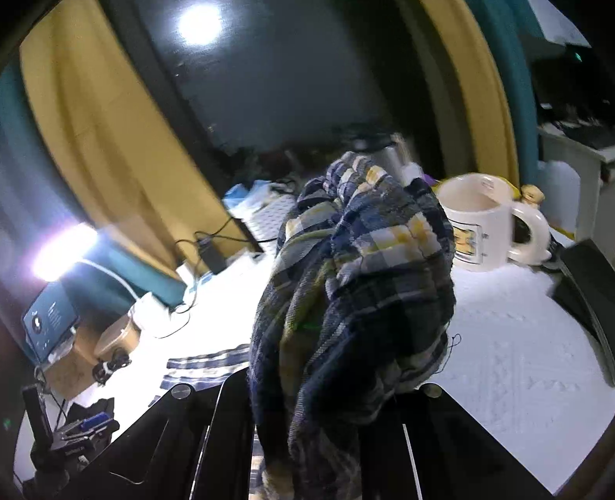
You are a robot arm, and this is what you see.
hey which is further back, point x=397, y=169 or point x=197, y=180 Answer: My answer is point x=197, y=180.
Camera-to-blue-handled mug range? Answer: I can't see the blue-handled mug here.
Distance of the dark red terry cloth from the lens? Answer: I can't find the dark red terry cloth in this picture.
